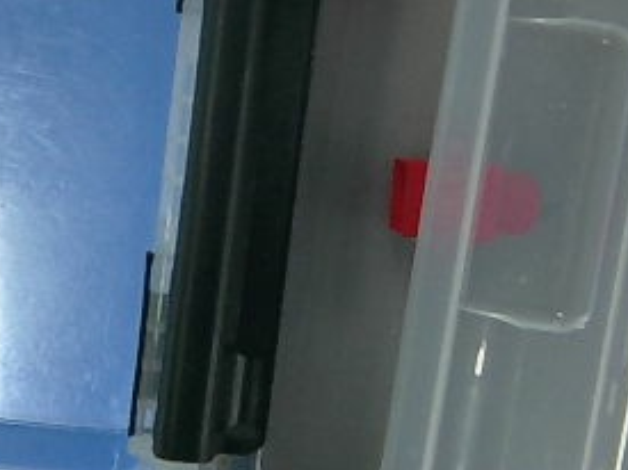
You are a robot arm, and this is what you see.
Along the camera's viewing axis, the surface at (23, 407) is 462 millimeters out.
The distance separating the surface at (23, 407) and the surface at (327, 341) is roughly 138 millimeters.
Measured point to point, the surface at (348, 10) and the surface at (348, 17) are 3 millimeters apart.
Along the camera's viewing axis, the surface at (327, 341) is 468 millimeters out.
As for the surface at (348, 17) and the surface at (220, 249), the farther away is the surface at (348, 17).
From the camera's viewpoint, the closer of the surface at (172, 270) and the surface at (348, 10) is the surface at (172, 270).
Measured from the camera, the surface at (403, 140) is 460 millimeters away.
